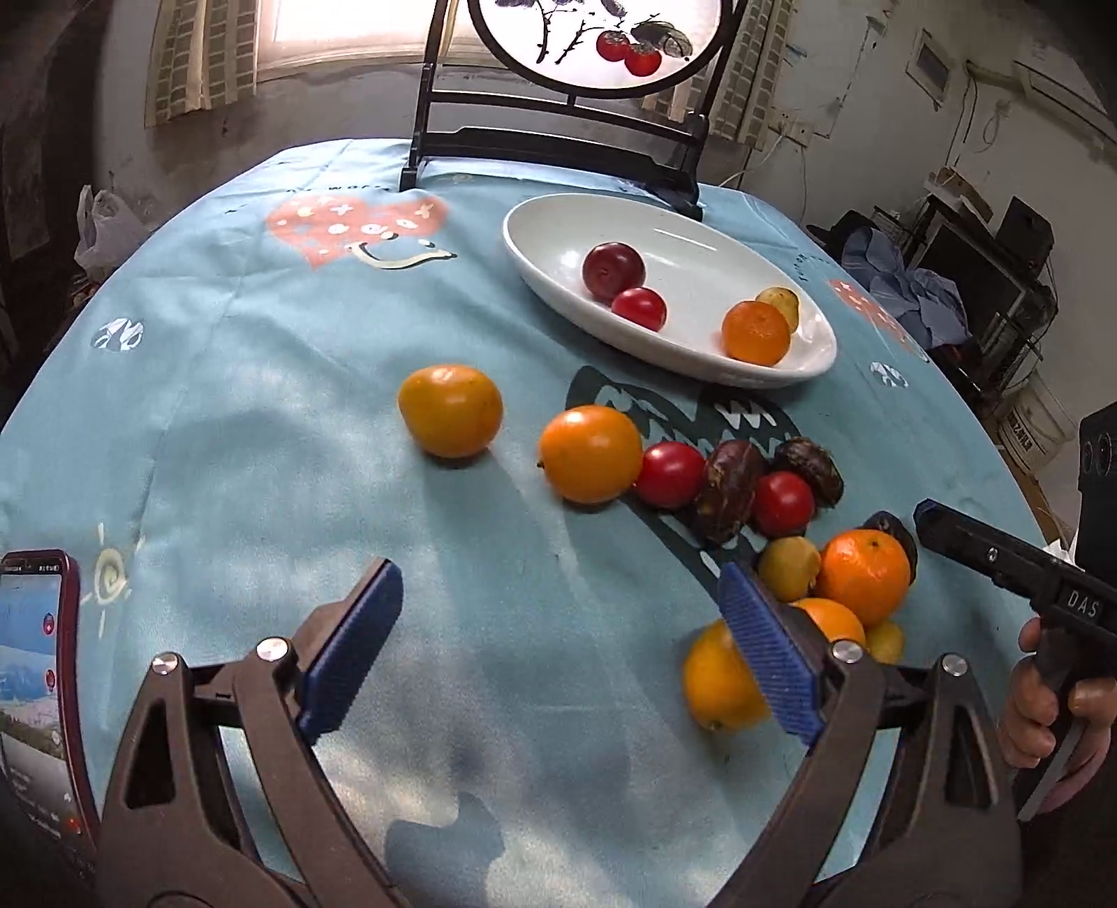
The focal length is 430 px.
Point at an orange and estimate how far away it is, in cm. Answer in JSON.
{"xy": [866, 572], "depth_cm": 13.2}
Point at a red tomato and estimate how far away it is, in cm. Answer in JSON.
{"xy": [669, 480], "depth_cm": 16.3}
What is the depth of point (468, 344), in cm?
21.6
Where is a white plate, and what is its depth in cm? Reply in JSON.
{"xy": [699, 269], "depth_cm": 35.2}
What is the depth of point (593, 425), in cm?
15.6
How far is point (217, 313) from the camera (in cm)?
18.9
